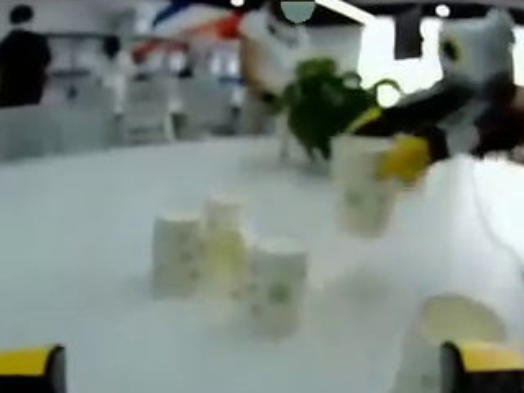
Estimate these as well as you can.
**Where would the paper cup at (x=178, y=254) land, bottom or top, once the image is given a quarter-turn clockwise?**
Top.

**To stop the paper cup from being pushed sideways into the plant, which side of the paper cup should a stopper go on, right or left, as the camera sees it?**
Right.

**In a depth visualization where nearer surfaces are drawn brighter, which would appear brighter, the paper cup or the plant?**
The paper cup.

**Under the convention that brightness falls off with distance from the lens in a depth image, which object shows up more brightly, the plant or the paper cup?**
The paper cup.

